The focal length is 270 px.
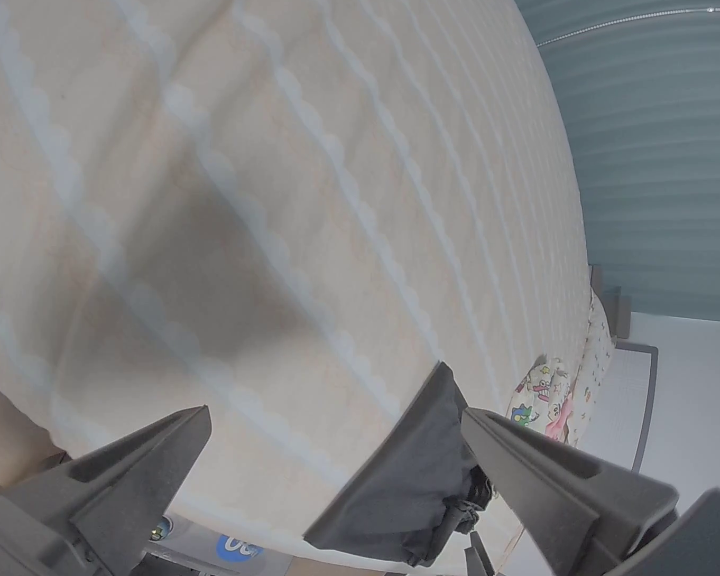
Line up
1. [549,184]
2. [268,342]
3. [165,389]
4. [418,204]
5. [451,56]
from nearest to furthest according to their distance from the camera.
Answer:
[165,389]
[268,342]
[418,204]
[451,56]
[549,184]

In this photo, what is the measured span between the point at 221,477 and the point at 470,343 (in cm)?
29.8

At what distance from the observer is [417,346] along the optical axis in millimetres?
259

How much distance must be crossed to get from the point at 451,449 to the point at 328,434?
193 mm

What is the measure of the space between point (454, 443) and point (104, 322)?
0.36 metres

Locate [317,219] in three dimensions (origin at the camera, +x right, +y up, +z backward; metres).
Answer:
(-0.028, 0.046, -0.177)

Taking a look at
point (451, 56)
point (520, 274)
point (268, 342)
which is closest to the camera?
point (268, 342)

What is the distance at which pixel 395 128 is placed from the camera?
0.724 ft

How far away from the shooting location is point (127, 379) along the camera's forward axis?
0.11 meters

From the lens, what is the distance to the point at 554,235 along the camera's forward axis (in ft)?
2.01

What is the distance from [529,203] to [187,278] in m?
0.56

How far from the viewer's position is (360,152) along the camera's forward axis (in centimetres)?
19.7

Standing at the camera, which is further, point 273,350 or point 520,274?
point 520,274

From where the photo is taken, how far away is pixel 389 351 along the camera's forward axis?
23.4cm

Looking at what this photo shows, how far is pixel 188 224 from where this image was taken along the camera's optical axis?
12.5 centimetres

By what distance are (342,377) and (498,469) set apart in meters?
0.14

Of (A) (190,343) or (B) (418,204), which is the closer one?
(A) (190,343)

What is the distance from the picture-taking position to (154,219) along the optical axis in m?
0.11

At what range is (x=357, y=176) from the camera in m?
0.20

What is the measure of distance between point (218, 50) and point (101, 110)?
7.9 centimetres

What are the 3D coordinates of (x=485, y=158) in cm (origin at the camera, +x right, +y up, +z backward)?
(17.3, 17.3, -33.5)

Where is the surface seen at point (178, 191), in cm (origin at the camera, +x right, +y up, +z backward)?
(-9.4, 5.1, -11.9)

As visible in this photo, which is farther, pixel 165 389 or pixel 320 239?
pixel 320 239
